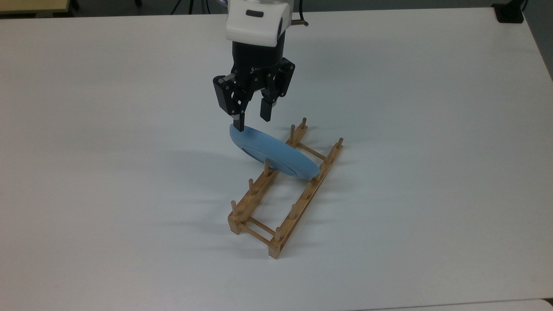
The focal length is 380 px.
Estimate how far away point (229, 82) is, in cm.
55.9
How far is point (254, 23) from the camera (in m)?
0.456
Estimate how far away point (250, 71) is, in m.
0.566
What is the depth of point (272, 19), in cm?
46.4
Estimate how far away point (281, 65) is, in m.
0.610
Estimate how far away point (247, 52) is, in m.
0.530
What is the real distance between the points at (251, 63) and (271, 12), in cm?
8.8
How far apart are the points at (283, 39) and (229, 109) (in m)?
0.129
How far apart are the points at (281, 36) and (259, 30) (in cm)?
8.0
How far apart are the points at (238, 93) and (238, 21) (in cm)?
14.9
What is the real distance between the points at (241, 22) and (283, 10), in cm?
5.8
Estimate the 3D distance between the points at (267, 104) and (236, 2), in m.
0.198
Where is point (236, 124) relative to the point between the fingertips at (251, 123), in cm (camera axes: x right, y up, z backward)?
-2.3, -0.5, 3.4
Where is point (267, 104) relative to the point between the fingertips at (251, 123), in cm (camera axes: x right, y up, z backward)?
2.7, 3.0, 1.2
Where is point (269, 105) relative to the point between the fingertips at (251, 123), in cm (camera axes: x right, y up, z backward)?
3.0, 2.8, 1.4
